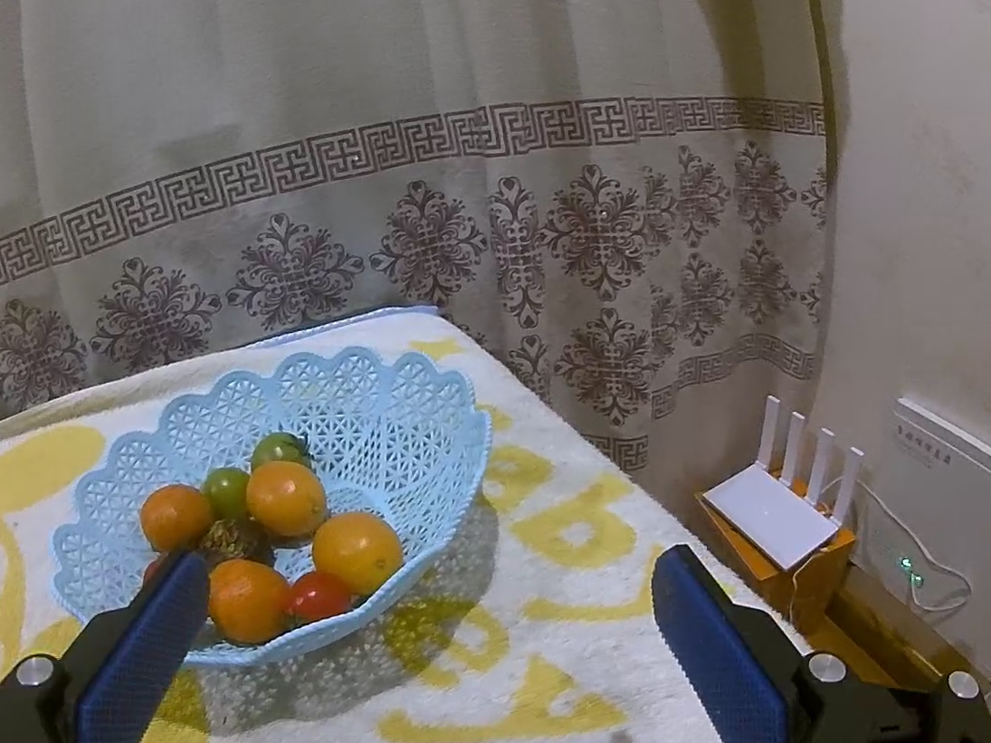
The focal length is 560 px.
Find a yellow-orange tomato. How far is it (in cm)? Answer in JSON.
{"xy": [283, 492], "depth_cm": 25.5}
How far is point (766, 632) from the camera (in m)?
0.072
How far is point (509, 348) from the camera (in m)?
0.564
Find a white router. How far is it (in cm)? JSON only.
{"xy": [786, 525], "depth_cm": 75.8}
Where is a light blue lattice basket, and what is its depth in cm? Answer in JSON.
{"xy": [398, 439], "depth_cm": 30.0}
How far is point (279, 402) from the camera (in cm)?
33.2
